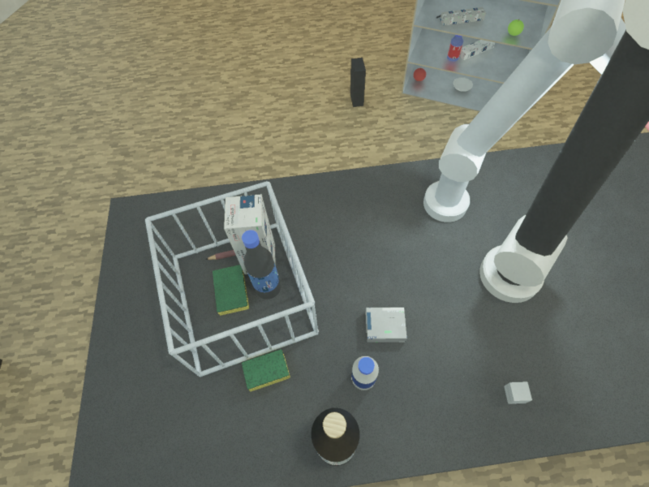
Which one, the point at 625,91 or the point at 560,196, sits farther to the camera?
the point at 560,196

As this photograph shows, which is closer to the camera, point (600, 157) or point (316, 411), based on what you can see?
point (600, 157)

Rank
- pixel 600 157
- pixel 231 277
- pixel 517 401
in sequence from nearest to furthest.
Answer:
pixel 600 157 < pixel 517 401 < pixel 231 277

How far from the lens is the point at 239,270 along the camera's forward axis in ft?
3.237

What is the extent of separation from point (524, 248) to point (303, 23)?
226.8 cm

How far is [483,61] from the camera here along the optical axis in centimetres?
205.9

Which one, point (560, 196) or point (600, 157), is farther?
point (560, 196)

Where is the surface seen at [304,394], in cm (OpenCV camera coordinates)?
(-4.1, 30.8, 87.0)

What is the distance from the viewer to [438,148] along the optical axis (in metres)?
2.053

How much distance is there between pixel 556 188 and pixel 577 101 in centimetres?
188.0

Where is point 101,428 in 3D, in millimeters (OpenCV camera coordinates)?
(-447, 369, 850)

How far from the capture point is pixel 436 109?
218.2cm

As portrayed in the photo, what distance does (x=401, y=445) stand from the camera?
0.818m

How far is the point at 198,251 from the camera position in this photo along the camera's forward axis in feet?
3.392

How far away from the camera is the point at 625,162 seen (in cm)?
113.6

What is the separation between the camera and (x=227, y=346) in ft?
3.029

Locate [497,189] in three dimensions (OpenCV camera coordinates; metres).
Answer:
(0.450, -0.140, 1.106)

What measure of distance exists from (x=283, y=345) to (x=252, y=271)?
18.1 cm

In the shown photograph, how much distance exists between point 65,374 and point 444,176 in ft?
4.971

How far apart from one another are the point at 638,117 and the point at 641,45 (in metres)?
0.108

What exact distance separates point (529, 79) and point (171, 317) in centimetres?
84.9

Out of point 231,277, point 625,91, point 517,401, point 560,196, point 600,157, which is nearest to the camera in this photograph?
point 625,91

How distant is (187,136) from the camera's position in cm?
214.5
